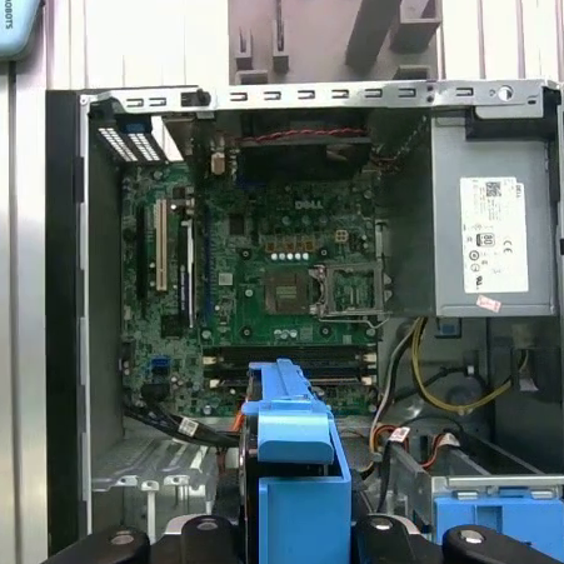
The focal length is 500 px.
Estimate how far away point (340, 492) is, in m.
0.117
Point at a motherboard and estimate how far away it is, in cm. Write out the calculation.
Position in the image: (244, 275)
Edges: (123, 289), (384, 289)
Apparent size = 384 - 123 = 261 px
Physical size ≈ 24.5 cm
Depth = focal length · physical size / apparent size = 500 · 24.5 / 261 = 46.9 cm
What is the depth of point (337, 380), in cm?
45.8
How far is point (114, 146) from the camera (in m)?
0.425
